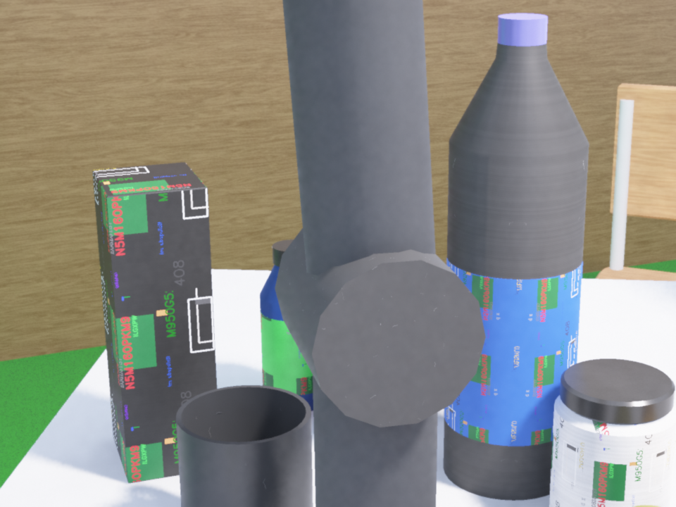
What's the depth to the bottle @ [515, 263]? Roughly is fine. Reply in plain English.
It's about 74 centimeters away.
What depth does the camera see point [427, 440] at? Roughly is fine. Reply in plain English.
Maybe 58 centimeters.
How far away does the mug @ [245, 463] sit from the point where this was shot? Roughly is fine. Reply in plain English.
It's 67 centimeters away.
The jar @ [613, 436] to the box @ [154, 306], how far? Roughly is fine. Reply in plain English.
Just about 30 centimeters.
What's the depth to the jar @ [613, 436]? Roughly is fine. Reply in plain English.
I'd say 71 centimeters.
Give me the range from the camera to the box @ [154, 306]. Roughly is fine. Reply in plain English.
It's roughly 79 centimeters from the lens.
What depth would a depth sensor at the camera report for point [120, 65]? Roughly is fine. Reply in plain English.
Point [120, 65] sits about 316 centimeters away.
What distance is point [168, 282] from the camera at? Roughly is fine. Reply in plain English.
It's about 79 centimeters away.
